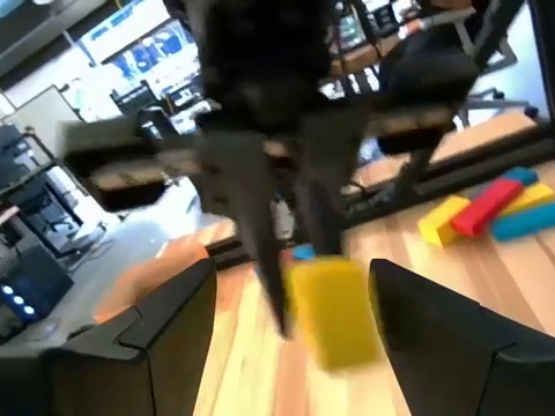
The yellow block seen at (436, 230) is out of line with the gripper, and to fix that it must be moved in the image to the left.
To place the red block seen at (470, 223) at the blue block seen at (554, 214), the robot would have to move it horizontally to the right in the image.
